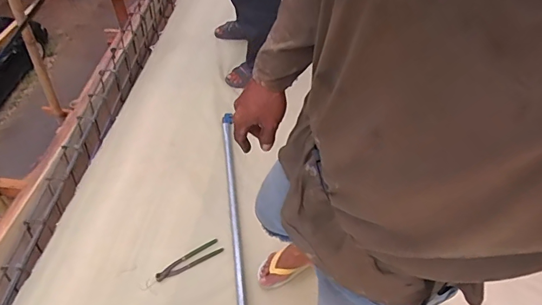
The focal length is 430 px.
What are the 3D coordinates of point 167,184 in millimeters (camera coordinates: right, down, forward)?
(-421, 129, 1732)

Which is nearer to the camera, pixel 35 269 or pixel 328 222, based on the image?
pixel 328 222

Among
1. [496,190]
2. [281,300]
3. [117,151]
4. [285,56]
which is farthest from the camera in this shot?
[117,151]

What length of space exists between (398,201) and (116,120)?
1.75 meters

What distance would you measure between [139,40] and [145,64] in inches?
5.19

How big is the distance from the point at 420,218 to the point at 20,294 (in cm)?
145.7

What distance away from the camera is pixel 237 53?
231.6cm

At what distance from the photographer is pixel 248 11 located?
2.10 metres

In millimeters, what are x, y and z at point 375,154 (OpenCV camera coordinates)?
(80, 1, 326)

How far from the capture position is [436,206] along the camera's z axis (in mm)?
283

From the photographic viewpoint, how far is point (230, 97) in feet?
6.91

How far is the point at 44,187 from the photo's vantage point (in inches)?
60.98

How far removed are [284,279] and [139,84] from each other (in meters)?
1.22

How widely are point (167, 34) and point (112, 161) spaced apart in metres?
0.95

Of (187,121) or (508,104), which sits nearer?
(508,104)

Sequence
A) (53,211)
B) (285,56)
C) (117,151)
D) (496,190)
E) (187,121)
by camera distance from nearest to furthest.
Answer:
(496,190) < (285,56) < (53,211) < (117,151) < (187,121)

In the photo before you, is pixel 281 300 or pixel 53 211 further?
pixel 53 211

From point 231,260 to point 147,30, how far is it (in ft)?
4.68

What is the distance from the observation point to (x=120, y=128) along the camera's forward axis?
72.96 inches

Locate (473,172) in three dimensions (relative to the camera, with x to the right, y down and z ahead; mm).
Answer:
(112, 11, 236)

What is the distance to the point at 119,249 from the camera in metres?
1.51

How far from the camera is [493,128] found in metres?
0.21

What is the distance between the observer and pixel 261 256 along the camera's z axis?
55.35 inches
